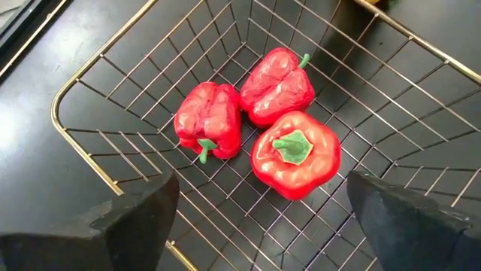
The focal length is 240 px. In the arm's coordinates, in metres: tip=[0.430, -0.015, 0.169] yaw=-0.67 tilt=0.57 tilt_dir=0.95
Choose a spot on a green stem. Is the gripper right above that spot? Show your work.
Green stem: at (306, 57)
Spot straight below the gripper: (257, 188)
Gap right in the picture ≈ 0.051 m
Gap up in the picture ≈ 0.131 m
Picture right, in the arm's axes = (cos(yaw), sin(yaw)) = (cos(-0.67), sin(-0.67)) = (0.784, -0.621)
Picture up, in the arm's axes = (-sin(yaw), cos(yaw)) = (0.621, 0.784)
Move = gap right · picture right + gap up · picture up = 0.051 · (0.784, -0.621) + 0.131 · (0.621, 0.784) = (0.121, 0.071) m
New position = tip + move = (0.430, -0.015) + (0.121, 0.071) = (0.551, 0.056) m
Length of the move = √(0.121² + 0.071²) = 0.140 m
Lined up (within 0.02 m)? 0.140 ≥ 0.02, so no
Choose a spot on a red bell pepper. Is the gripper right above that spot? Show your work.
Red bell pepper: at (278, 92)
Spot straight below the gripper: (257, 188)
Gap right in the picture ≈ 0.019 m
Gap up in the picture ≈ 0.088 m
Picture right, in the arm's axes = (cos(yaw), sin(yaw)) = (cos(-0.67), sin(-0.67)) = (0.784, -0.621)
Picture up, in the arm's axes = (-sin(yaw), cos(yaw)) = (0.621, 0.784)
Move = gap right · picture right + gap up · picture up = 0.019 · (0.784, -0.621) + 0.088 · (0.621, 0.784) = (0.070, 0.057) m
New position = tip + move = (0.430, -0.015) + (0.070, 0.057) = (0.500, 0.042) m
Length of the move = √(0.070² + 0.057²) = 0.090 m
Lined up (within 0.02 m)? 0.090 ≥ 0.02, so no
